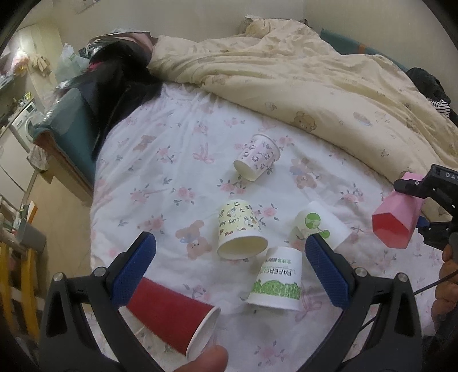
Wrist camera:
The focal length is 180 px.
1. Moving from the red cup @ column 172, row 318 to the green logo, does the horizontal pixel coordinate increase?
yes
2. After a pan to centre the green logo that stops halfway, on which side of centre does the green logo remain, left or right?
right
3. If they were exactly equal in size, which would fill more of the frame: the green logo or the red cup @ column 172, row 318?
the red cup
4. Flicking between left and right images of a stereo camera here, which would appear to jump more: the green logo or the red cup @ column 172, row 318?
the red cup
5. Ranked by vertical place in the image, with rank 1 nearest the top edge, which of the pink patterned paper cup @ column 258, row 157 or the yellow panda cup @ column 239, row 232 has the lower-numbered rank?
the pink patterned paper cup
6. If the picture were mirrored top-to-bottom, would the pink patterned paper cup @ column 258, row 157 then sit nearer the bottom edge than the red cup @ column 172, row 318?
yes
